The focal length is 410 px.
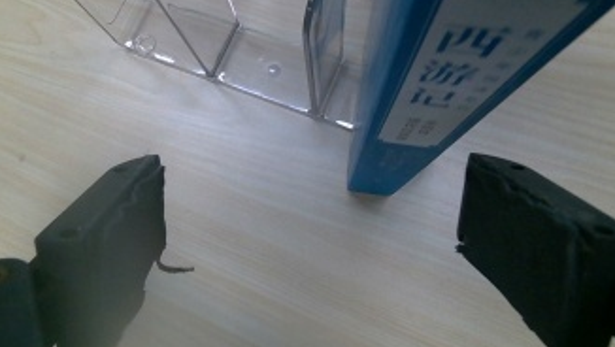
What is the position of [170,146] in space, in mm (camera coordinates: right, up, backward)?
(-95, 19, -278)

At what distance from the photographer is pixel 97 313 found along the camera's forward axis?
0.067 metres

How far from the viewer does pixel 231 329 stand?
0.253 meters

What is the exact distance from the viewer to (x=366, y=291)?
25.3 centimetres

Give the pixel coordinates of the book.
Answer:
[482, 49]

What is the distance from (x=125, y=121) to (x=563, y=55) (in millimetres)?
298

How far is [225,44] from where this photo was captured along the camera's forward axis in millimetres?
290

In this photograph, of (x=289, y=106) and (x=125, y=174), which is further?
(x=289, y=106)

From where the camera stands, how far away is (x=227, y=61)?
28.7 cm

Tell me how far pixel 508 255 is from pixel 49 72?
33.2 cm

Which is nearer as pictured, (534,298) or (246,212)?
(534,298)

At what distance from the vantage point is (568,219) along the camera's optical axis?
0.236 ft

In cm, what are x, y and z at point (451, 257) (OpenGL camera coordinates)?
(8.5, -5.0, -25.4)

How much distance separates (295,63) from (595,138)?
0.193 m

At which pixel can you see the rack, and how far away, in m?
(236,33), 0.291 m

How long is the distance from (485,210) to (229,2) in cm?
26.4

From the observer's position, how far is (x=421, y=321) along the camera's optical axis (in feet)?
0.813

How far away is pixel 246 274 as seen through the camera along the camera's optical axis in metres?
0.259

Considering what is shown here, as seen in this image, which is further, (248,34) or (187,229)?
(248,34)
